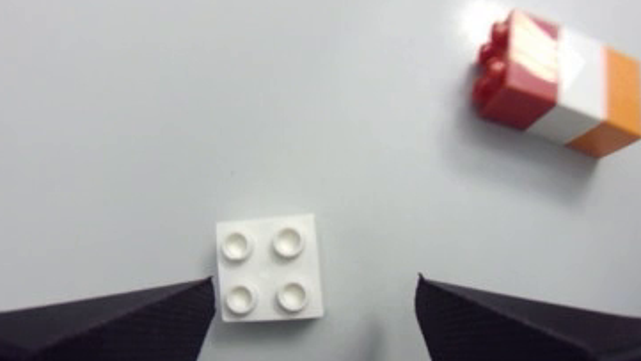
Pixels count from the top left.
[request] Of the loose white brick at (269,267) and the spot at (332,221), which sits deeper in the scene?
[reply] the spot at (332,221)
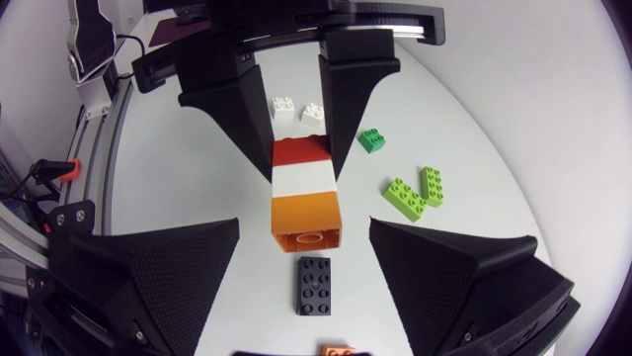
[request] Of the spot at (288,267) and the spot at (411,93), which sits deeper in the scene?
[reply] the spot at (411,93)
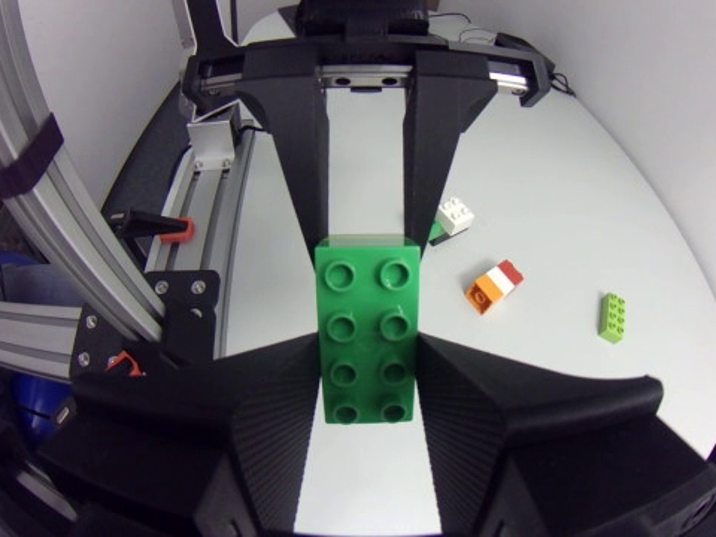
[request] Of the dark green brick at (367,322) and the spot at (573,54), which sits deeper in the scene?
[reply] the spot at (573,54)
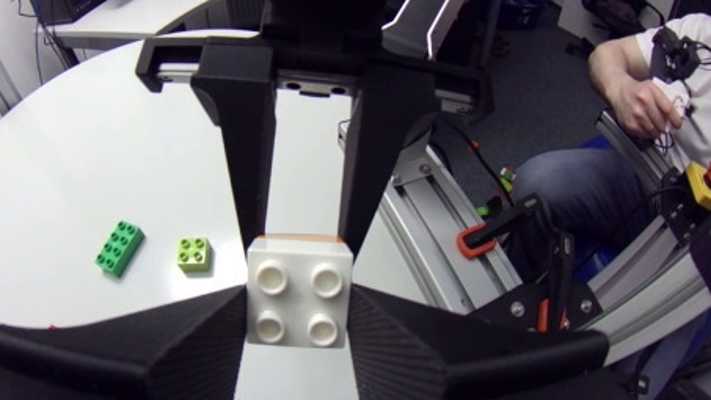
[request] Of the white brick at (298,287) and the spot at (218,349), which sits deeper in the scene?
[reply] the white brick at (298,287)
